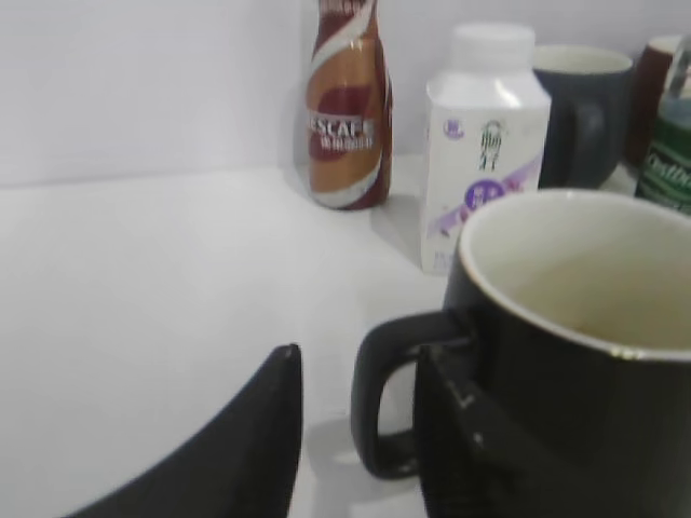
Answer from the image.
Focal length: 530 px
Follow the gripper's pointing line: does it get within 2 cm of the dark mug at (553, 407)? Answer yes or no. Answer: No
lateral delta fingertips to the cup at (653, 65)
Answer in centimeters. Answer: 21.6 cm to the right
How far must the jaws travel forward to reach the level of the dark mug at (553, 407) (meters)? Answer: 0.009 m
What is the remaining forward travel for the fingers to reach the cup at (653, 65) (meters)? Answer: 0.306 m
